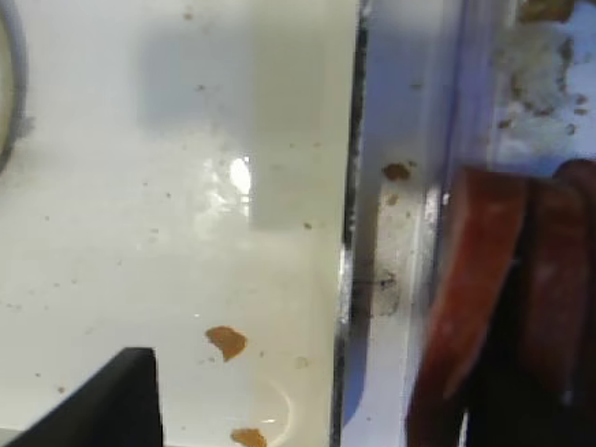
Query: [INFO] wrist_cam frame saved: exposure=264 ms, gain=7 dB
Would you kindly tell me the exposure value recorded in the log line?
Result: 264 ms
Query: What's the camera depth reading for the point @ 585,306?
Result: 4.4 inches
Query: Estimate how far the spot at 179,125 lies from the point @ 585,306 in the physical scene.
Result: 4.1 inches
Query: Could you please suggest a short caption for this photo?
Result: Brown crumbs scattered on white
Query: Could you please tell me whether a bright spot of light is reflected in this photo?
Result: Yes, a bright spot of light is reflected there.
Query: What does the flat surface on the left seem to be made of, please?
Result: It seems to be smooth plastic or coated metal.
